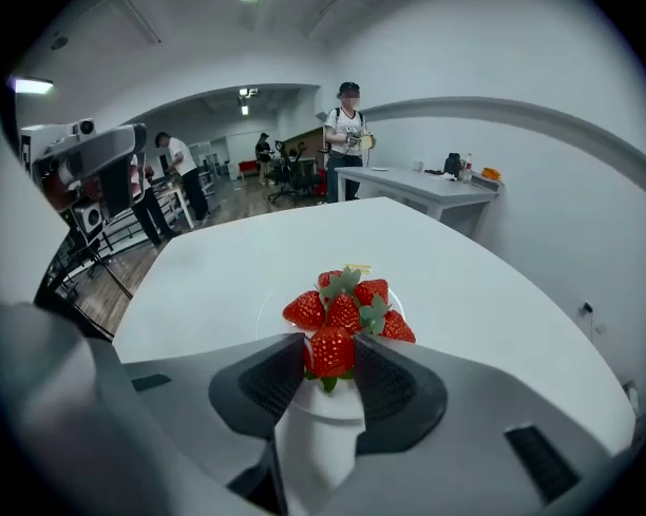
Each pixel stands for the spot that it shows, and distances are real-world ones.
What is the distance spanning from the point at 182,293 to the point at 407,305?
31.9 cm

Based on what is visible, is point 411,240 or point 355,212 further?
point 355,212

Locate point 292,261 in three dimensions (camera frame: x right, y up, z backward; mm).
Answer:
(-48, -5, -252)

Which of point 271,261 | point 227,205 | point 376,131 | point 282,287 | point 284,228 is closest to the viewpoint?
point 282,287

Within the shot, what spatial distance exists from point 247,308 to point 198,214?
10.603 feet

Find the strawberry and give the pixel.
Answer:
[331,351]

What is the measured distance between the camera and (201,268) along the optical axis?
24.5 cm

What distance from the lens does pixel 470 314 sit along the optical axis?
14.9 centimetres

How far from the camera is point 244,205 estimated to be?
3.05 meters

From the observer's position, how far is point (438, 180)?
87.9 cm

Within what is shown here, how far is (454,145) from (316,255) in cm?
183.4

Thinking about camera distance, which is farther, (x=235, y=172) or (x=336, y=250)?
(x=235, y=172)

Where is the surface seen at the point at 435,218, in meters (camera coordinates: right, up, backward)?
(0.534, 0.184, -0.648)

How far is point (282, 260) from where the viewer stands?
0.25 m

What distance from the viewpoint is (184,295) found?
19.7 cm

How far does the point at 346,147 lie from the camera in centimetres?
136.7

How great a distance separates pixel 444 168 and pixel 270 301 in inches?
63.94

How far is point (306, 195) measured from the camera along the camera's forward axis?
3232mm
